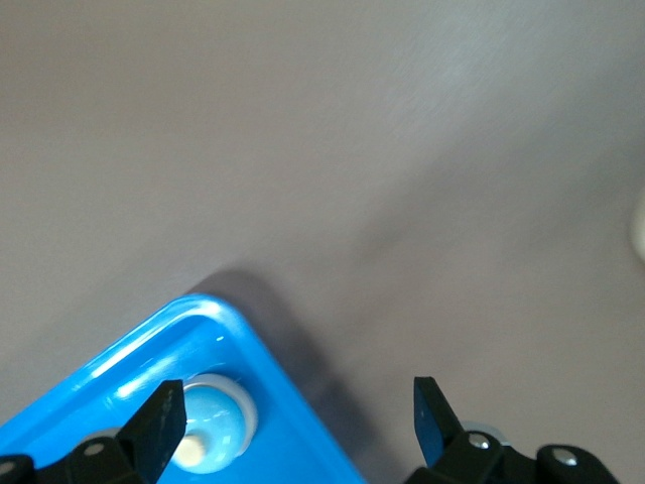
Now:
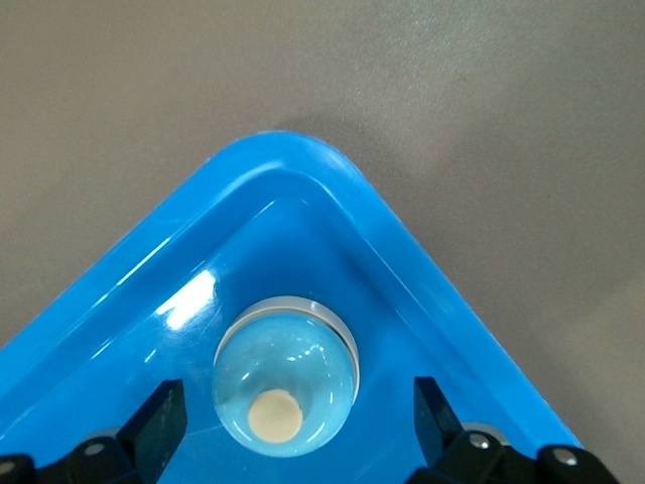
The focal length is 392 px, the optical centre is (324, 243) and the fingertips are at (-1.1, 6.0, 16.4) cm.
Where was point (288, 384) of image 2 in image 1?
[200, 434]
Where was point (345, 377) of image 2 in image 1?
[237, 432]
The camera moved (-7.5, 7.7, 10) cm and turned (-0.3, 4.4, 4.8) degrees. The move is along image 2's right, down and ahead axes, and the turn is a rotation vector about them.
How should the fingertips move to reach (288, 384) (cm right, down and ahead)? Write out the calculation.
In image 1: (200, 434)
Lens distortion: small
Without the rotation = (200, 434) rotated by (0.3, -4.4, -4.8) degrees = (183, 448)
Shift in x = 183 - 288 = -105 px
Pixels from centre = 183 - 324 = -141 px
Depth = (focal length * move right - pixels from centre * move ahead) / shift = (392 * (-7.5) - (-141) * 10) / (-105) = (-2940 - (-1410)) / (-105) = -1530 / (-105) = 14.6 cm
Right of the camera = (x - centre x) * depth / focal length = (288 - 324) * 14.6 / 392 = -1.3 cm
Down from the camera = (y - centre y) * depth / focal length = (384 - 243) * 14.6 / 392 = 5.3 cm
From the fingertips = (right, down, depth) - fingertips = (-1.3, 5.3, 14.6) - (-1.1, 6.0, 16.4) = (-0.2, -0.7, -1.8) cm
Between the fingers? yes
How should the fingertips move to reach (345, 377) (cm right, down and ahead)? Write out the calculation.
In image 1: (237, 432)
Lens distortion: small
Without the rotation = (237, 432) rotated by (0.3, -4.4, -4.8) degrees = (222, 441)
Shift in x = 222 - 345 = -123 px
Pixels from centre = 222 - 324 = -102 px
Depth = (focal length * move right - pixels from centre * move ahead) / shift = (392 * (-7.5) - (-102) * 10) / (-123) = (-2940 - (-1020)) / (-123) = -1920 / (-123) = 15.6 cm
Right of the camera = (x - centre x) * depth / focal length = (345 - 324) * 15.6 / 392 = 0.8 cm
Down from the camera = (y - centre y) * depth / focal length = (377 - 243) * 15.6 / 392 = 5.3 cm
From the fingertips = (right, down, depth) - fingertips = (0.8, 5.3, 15.6) - (-1.1, 6.0, 16.4) = (1.9, -0.7, -0.8) cm
Between the fingers? yes
